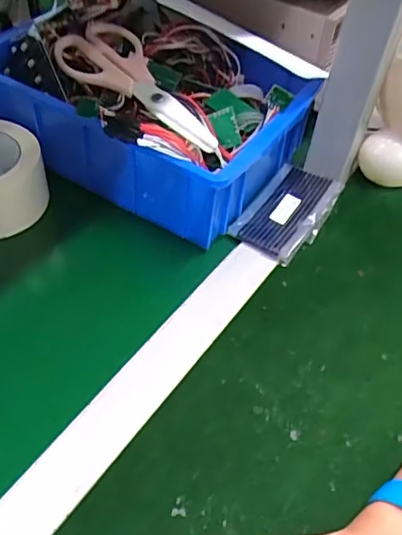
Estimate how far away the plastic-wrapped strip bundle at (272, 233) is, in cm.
49.5
